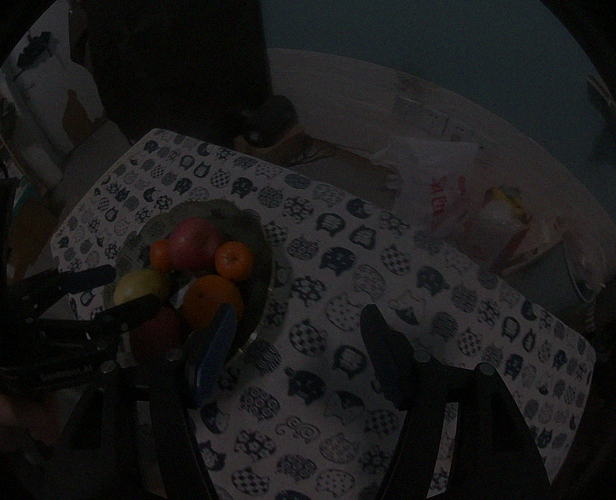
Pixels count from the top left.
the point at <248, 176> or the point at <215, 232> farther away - The point at <248, 176>
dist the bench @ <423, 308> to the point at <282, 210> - 8.8in
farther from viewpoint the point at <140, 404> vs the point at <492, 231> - The point at <492, 231>
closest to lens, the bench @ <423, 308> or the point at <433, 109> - The bench @ <423, 308>
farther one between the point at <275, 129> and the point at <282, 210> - The point at <275, 129>
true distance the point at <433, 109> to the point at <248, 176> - 23.0in
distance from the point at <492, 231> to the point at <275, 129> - 29.7in
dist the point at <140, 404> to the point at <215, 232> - 9.5in
